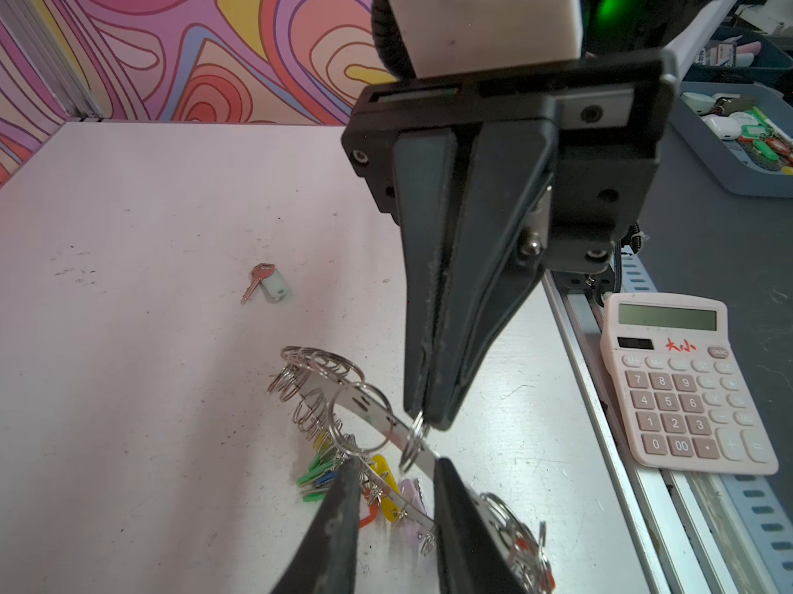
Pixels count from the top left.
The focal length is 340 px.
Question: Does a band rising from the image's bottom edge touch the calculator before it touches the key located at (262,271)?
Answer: Yes

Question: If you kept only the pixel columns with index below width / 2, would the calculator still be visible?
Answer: No

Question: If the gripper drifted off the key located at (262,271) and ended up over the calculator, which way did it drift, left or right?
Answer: Right

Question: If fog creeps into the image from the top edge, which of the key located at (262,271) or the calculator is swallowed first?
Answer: The key

